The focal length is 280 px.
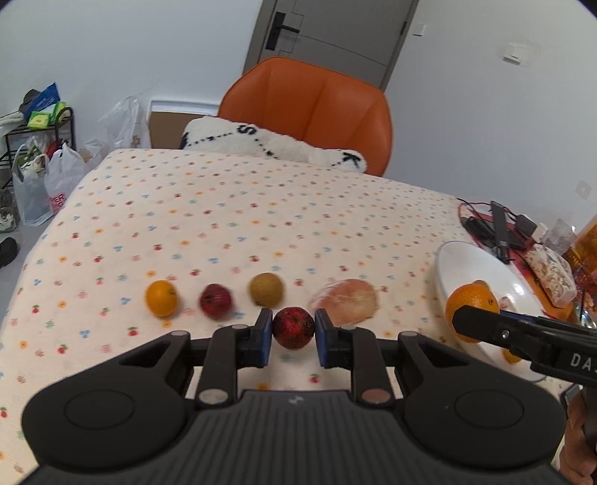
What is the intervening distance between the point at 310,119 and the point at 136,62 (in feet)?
3.780

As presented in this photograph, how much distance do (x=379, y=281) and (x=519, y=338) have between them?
0.169 meters

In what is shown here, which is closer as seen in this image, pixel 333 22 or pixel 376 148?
pixel 376 148

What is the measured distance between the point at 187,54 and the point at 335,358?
63.28 inches

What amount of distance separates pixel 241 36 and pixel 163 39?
1.401ft

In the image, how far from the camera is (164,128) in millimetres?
1300

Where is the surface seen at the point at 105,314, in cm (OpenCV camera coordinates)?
(-13.6, 4.6, 16.2)

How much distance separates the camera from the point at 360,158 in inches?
26.39

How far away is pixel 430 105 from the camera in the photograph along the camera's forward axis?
1.180 m

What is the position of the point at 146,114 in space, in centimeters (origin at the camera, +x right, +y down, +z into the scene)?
(-80.7, -73.3, 121.9)

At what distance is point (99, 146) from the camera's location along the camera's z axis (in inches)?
44.57

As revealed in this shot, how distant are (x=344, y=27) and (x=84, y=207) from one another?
64.71 inches

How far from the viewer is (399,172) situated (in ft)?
4.766

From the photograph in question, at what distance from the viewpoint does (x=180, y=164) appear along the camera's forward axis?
344 mm

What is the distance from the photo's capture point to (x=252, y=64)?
1.267m

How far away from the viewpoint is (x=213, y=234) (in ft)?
0.850

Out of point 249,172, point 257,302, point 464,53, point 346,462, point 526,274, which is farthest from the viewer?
point 464,53

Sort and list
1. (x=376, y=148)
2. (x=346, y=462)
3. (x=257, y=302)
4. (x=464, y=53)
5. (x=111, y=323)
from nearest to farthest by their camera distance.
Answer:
(x=346, y=462) < (x=111, y=323) < (x=257, y=302) < (x=376, y=148) < (x=464, y=53)

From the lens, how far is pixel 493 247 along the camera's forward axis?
16.96 inches

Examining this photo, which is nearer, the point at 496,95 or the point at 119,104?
the point at 496,95

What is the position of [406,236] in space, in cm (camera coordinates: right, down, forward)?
(15.2, -1.8, 36.0)

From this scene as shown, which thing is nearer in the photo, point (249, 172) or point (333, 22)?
point (249, 172)

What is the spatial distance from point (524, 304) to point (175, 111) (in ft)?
5.270
